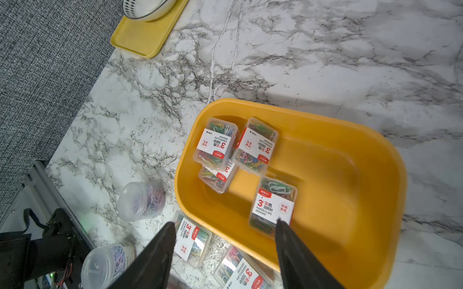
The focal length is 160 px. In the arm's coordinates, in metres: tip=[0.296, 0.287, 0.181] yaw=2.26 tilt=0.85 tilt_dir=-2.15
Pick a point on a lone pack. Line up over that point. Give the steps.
Lone pack: at (272, 200)
Going straight down, the gripper lands at: (260, 215)
Error right in the image: about 0.017 m
Error up in the image: about 0.018 m
Image right, in the arm's axes = (cos(yaw), sin(yaw)) = (cos(2.26), sin(2.26)) = (-0.636, 0.772)
Image up, in the arm's axes = (-sin(yaw), cos(yaw)) = (-0.772, -0.636)
Move = error right * image right + error up * image up = 0.017 * (-0.636, 0.772) + 0.018 * (-0.772, -0.636) = (-0.025, 0.002) m
New position = tip + move = (0.296, 0.287) + (-0.025, 0.002) = (0.271, 0.289) m
Length of the move = sqrt((-0.025)^2 + 0.002^2) = 0.025 m
Lined up already (within 0.02 m)? 0.025 >= 0.02, so no
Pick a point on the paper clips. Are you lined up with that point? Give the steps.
Paper clips: at (255, 146)
Going straight down, the gripper lands at: (260, 215)
Error right in the image: about 0.002 m
Error up in the image: about 0.088 m
Image right, in the arm's axes = (cos(yaw), sin(yaw)) = (cos(2.26), sin(2.26)) = (-0.636, 0.772)
Image up, in the arm's axes = (-sin(yaw), cos(yaw)) = (-0.772, -0.636)
Move = error right * image right + error up * image up = 0.002 * (-0.636, 0.772) + 0.088 * (-0.772, -0.636) = (-0.069, -0.054) m
New position = tip + move = (0.296, 0.287) + (-0.069, -0.054) = (0.227, 0.233) m
Length of the move = sqrt((-0.069)^2 + (-0.054)^2) = 0.088 m
Lined up (within 0.02 m)? 0.088 >= 0.02, so no
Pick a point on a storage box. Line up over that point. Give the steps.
Storage box: at (363, 200)
Going straight down, the gripper lands at: (260, 215)
Error right in the image: about 0.124 m
Error up in the image: about 0.018 m
Image right, in the arm's axes = (cos(yaw), sin(yaw)) = (cos(2.26), sin(2.26)) = (-0.636, 0.772)
Image up, in the arm's axes = (-sin(yaw), cos(yaw)) = (-0.772, -0.636)
Move = error right * image right + error up * image up = 0.124 * (-0.636, 0.772) + 0.018 * (-0.772, -0.636) = (-0.093, 0.084) m
New position = tip + move = (0.296, 0.287) + (-0.093, 0.084) = (0.203, 0.371) m
Length of the move = sqrt((-0.093)^2 + 0.084^2) = 0.125 m
Lined up already (within 0.02 m)? 0.125 >= 0.02, so no
